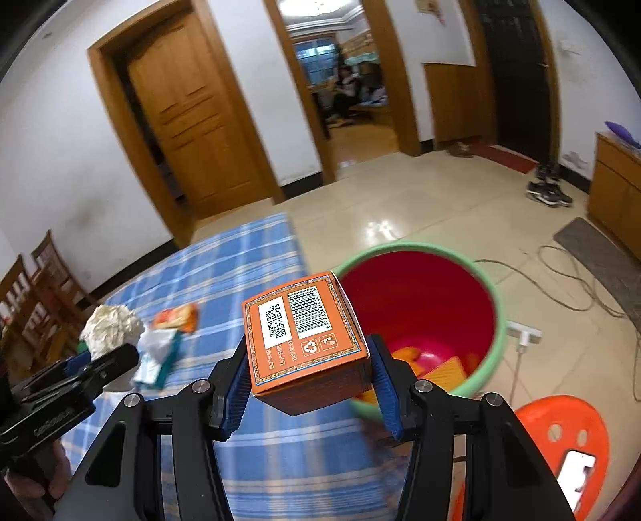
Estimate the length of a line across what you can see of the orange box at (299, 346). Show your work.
Physical size ≈ 4.2 cm
Edges: (249, 364), (359, 326)
Size in the image = √((359 − 249)² + (364 − 326)²) = 116 px
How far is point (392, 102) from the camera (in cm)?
184.4
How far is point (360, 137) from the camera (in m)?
2.864
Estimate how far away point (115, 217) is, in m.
1.509
